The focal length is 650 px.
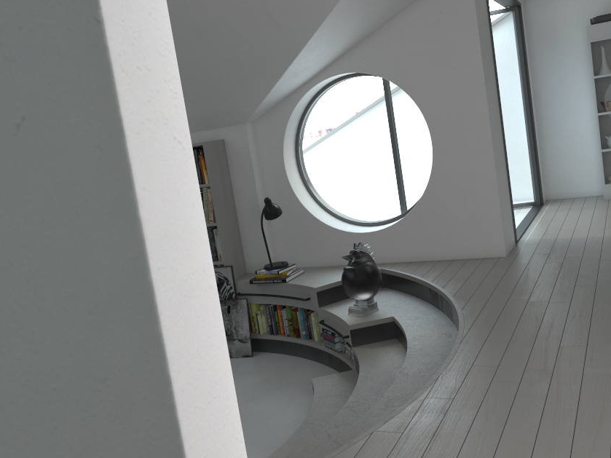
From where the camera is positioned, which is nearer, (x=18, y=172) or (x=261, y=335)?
(x=18, y=172)

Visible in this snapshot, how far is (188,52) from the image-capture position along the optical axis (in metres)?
5.20

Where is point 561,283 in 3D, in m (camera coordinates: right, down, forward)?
(1.77, 0.38, 4.46)

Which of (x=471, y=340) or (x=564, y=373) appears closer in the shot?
(x=564, y=373)

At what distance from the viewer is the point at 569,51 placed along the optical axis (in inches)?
302

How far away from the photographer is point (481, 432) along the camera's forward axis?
2.61 metres

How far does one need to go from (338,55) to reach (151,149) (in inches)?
194

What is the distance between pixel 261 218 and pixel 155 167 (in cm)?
488

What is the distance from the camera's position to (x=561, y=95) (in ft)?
25.6

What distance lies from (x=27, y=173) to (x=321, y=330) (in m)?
4.84

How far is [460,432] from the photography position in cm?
263

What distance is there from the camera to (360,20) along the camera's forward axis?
5.08 metres

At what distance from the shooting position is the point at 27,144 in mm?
797

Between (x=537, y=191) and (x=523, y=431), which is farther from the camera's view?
(x=537, y=191)

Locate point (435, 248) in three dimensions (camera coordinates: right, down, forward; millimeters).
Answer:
(1151, 174, 5738)

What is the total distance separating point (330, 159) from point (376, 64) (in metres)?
20.9

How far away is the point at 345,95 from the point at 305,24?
33183 millimetres

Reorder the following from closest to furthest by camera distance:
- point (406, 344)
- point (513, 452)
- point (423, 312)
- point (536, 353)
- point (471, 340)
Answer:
point (513, 452) < point (536, 353) < point (471, 340) < point (406, 344) < point (423, 312)

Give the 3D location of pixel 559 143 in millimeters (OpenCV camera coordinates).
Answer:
(3129, -1059, 7916)

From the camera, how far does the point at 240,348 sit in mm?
6129

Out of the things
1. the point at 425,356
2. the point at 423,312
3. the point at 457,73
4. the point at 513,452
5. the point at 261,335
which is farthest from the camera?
the point at 261,335

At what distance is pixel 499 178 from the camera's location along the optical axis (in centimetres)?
549

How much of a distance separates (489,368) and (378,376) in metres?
1.16
